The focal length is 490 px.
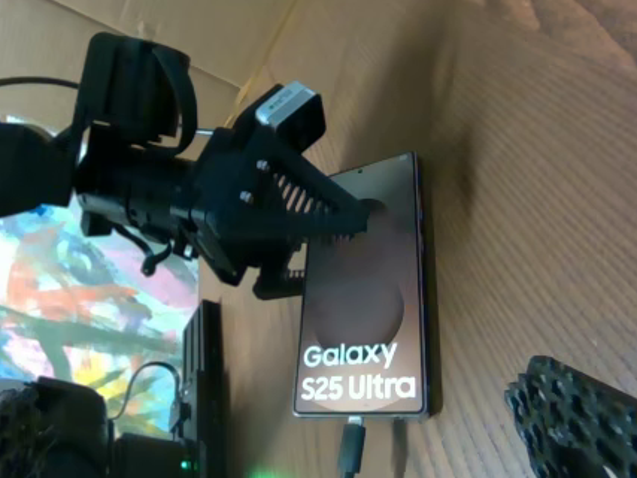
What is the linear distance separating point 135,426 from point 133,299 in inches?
18.10

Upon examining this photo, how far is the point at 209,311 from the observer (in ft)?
1.783

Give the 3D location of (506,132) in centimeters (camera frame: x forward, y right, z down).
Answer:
(26.2, 9.5, -5.5)

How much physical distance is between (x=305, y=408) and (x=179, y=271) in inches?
30.78

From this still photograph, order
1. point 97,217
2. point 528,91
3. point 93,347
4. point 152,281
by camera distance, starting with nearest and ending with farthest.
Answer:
point 528,91, point 97,217, point 152,281, point 93,347

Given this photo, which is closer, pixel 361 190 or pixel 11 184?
pixel 11 184

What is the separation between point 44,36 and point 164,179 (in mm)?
574

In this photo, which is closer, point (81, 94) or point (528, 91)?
point (528, 91)

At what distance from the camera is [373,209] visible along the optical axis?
31.3cm

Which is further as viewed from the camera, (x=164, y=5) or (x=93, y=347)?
(x=93, y=347)

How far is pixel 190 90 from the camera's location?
312 millimetres

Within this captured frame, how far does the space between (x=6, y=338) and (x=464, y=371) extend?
3.741ft

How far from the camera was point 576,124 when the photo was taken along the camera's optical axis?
0.228 meters

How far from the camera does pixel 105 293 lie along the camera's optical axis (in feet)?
3.316

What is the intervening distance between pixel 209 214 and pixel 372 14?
309 mm

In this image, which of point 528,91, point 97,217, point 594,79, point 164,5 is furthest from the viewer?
point 164,5

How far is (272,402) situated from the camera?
37.6cm

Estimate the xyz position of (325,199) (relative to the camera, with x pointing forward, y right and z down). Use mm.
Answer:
(257, 3, -21)

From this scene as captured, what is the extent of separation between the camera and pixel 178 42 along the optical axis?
28.62 inches

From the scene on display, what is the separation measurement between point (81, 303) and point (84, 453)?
0.763 m

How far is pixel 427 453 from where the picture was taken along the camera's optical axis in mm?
235

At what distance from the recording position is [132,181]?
0.297 m

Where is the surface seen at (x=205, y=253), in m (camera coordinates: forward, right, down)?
(0.285, -0.069, 0.009)
